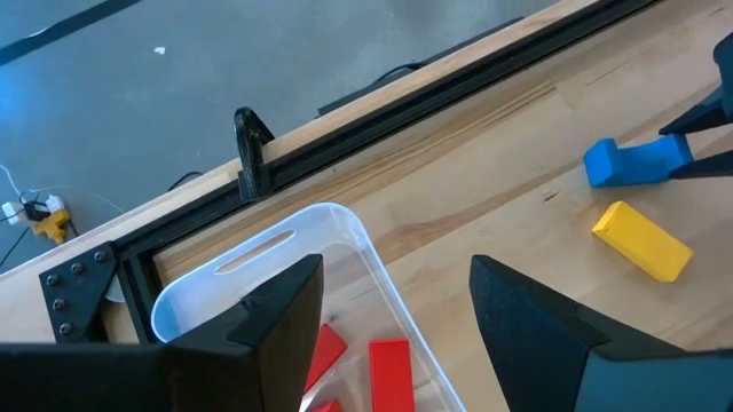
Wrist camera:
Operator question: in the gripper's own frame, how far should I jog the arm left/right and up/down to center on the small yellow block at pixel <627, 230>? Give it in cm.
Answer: right 18.4; down 5.4
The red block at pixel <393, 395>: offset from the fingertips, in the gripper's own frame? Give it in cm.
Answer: right 0.7; down 15.4; forward 10.1
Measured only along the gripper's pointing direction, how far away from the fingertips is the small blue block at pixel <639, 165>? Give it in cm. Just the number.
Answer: 18.3
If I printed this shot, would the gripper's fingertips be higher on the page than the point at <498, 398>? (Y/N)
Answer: Y.
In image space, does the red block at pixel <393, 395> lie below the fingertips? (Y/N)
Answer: Y.
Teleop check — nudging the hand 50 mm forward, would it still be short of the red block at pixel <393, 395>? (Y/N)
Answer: Y.
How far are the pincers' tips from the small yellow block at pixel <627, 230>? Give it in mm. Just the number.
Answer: 249
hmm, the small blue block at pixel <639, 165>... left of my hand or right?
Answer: right
